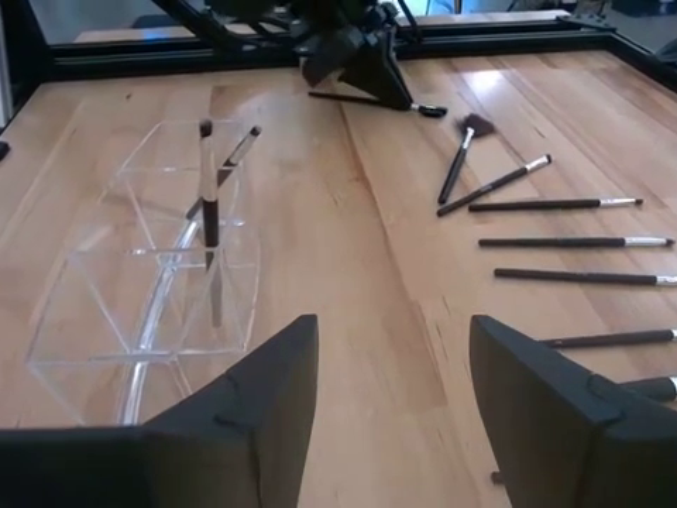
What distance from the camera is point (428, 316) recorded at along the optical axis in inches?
10.93

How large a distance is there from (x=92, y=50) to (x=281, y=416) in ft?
2.060

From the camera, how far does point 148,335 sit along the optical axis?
0.891 feet

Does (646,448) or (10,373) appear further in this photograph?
(10,373)

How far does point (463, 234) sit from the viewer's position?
33.2cm

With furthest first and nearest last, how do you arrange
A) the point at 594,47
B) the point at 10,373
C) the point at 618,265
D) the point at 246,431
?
the point at 594,47
the point at 618,265
the point at 10,373
the point at 246,431

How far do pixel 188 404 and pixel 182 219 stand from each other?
306mm

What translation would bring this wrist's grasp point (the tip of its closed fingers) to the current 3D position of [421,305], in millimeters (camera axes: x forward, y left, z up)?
(176, -37, -13)

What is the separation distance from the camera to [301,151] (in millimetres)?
419

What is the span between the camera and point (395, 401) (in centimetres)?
23.7

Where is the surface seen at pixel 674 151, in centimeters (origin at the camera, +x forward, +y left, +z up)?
(41.4, -31.5, 9.6)

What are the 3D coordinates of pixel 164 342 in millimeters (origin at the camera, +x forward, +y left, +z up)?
(268, 101, -51)

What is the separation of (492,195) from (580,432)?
0.326 meters

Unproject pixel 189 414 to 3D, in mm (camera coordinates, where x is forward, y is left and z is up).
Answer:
(61, 20, -21)

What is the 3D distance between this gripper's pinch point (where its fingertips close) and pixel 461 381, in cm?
15.4

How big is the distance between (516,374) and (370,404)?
167mm

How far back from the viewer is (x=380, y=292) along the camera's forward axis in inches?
11.53

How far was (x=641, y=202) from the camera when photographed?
1.169ft

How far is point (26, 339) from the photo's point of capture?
0.272m

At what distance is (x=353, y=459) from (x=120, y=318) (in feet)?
0.541

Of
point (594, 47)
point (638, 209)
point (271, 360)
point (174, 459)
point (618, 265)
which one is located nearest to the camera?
point (174, 459)

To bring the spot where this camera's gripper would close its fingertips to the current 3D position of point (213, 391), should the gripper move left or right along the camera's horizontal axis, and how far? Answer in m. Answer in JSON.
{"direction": "left", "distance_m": 0.033}

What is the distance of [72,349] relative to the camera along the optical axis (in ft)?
0.873

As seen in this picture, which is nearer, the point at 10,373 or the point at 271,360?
the point at 271,360

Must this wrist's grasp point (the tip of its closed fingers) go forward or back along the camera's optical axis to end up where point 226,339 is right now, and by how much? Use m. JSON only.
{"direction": "forward", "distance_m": 0.160}

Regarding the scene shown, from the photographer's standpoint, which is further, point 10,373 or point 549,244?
point 549,244

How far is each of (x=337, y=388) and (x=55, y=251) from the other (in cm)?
22.7
